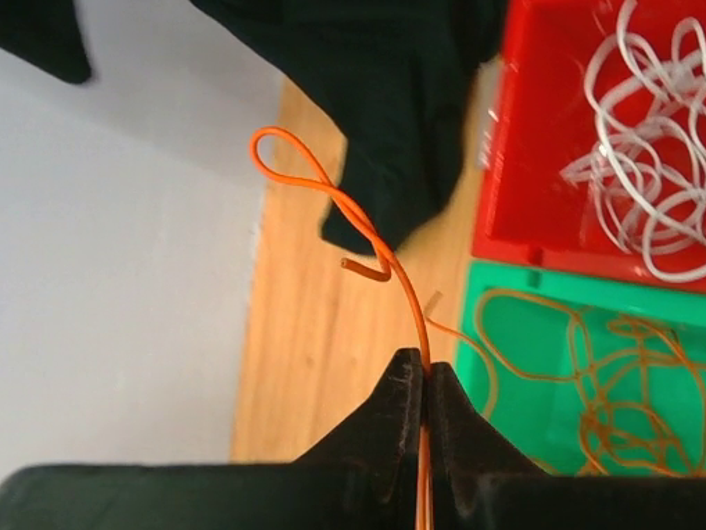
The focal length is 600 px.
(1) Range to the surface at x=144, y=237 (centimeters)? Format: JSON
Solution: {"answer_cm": 48}
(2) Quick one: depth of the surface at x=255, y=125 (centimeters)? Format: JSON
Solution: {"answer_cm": 52}
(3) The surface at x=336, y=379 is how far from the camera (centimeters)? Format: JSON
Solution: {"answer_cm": 45}
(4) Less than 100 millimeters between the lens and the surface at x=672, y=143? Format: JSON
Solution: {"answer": false}
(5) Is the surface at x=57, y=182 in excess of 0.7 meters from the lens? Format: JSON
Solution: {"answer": false}
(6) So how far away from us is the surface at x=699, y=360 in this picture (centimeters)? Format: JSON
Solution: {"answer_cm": 25}
